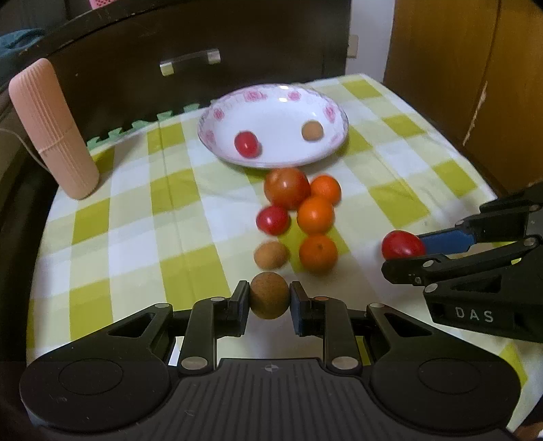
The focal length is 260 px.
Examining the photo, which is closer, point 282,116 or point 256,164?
point 256,164

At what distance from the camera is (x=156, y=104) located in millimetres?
363

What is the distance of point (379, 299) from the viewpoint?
19.7 centimetres

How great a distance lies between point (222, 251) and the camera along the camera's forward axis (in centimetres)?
23.0

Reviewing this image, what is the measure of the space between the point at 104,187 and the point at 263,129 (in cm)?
22.6

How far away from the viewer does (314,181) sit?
24.4cm

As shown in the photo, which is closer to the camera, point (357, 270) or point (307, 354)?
point (307, 354)

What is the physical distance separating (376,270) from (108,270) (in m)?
0.258

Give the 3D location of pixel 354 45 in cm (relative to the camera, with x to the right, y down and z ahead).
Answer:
(30.5, -64.7, 74.3)

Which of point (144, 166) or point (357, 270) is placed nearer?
point (357, 270)

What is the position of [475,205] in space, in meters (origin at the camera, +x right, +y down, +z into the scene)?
(0.259, -0.022, 0.248)

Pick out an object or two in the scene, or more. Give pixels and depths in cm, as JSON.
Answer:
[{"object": "small red tomato", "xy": [272, 220], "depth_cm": 22.7}, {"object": "round brown fruit", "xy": [269, 295], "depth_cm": 14.2}, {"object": "green-and-white checked tablecloth", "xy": [135, 237], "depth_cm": 23.9}]

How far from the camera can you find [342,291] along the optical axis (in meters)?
0.204

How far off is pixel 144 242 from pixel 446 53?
0.919 m

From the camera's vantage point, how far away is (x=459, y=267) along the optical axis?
99 millimetres

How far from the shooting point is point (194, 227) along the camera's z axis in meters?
0.246

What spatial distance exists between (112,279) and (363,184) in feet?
0.929

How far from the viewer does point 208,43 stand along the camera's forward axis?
1.034 ft
